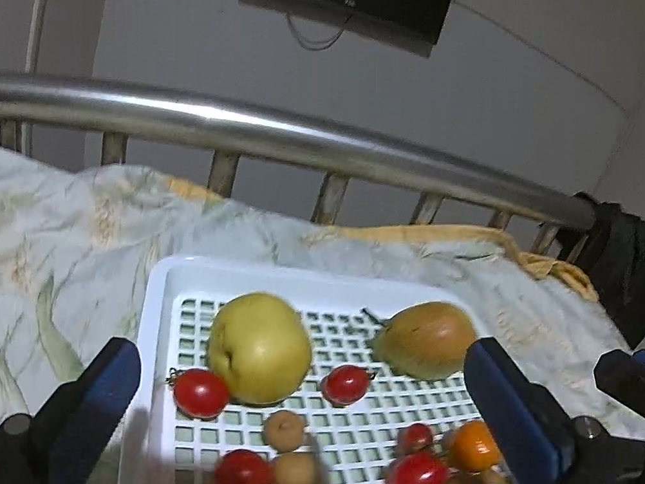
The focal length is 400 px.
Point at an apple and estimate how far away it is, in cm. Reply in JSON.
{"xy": [259, 348], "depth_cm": 22.3}
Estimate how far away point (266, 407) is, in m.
0.251
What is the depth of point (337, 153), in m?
0.459
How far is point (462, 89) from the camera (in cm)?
151.2
